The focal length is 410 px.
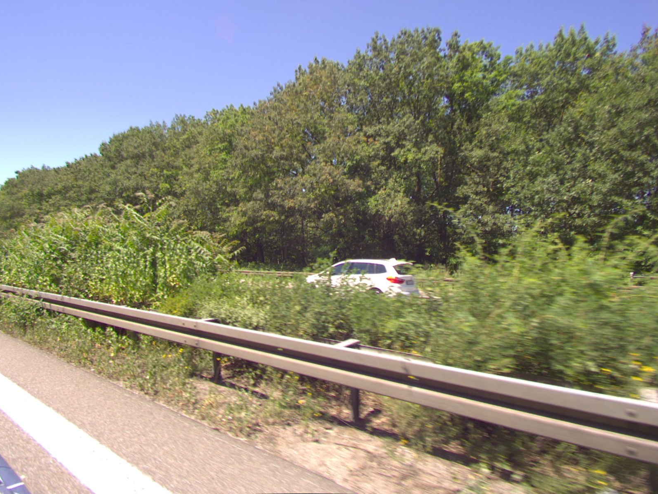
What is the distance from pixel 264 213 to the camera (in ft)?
109

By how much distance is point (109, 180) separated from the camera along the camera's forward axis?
51517 mm

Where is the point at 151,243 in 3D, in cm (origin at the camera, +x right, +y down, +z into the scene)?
(-313, -6, 707)

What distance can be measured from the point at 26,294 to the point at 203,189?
35.3 meters

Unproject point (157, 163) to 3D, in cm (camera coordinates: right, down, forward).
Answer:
(-2124, -1000, 4966)

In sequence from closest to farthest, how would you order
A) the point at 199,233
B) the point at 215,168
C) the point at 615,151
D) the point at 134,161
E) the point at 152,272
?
1. the point at 152,272
2. the point at 199,233
3. the point at 615,151
4. the point at 215,168
5. the point at 134,161

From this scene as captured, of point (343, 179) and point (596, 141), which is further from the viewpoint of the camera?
point (343, 179)

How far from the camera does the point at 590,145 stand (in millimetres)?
23816

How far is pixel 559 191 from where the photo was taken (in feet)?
78.2

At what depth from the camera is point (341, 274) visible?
4.73m

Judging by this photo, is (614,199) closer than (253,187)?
Yes

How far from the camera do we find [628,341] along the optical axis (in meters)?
2.60

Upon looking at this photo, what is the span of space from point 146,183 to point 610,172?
150 ft

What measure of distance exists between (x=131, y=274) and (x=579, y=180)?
999 inches

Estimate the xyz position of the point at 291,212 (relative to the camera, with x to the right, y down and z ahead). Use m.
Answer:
(-3.46, -3.13, 37.75)

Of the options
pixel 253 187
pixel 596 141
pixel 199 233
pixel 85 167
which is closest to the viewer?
pixel 199 233

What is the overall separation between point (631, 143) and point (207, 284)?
74.7 ft

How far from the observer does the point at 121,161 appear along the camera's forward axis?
191ft

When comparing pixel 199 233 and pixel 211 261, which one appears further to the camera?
pixel 199 233

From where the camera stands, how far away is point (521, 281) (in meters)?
3.85

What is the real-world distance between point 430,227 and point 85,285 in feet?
99.7

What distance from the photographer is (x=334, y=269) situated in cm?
468

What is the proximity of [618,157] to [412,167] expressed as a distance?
13544 millimetres
